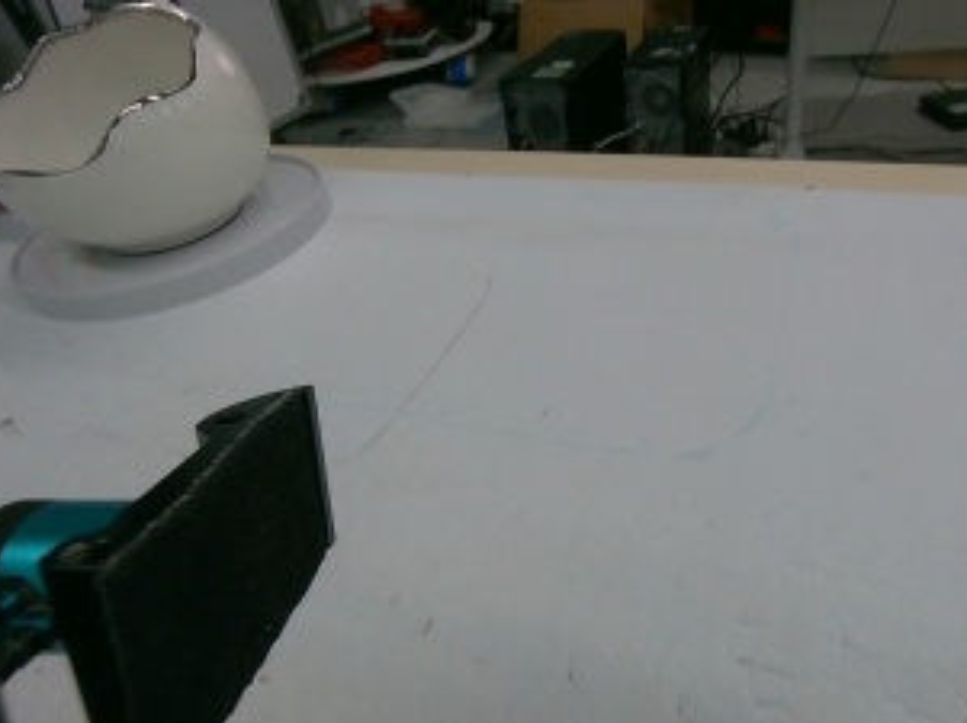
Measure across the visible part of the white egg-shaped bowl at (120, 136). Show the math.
True size ≈ 12.6 cm
Edge pixels: (0, 197), (248, 74)
Apparent size = √((248 − 0)² + (197 − 74)²) = 277 px
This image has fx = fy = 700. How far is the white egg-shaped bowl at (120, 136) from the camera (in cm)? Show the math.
Distance = focal length × true size / apparent size = 700 × 12.6 / 277 = 31.8 cm
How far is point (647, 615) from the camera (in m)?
0.187
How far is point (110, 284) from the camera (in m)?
0.341
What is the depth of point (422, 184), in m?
0.422
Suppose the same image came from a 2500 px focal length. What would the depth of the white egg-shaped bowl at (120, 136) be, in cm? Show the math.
Distance = focal length × true size / apparent size = 2500 × 12.6 / 277 = 113.7 cm
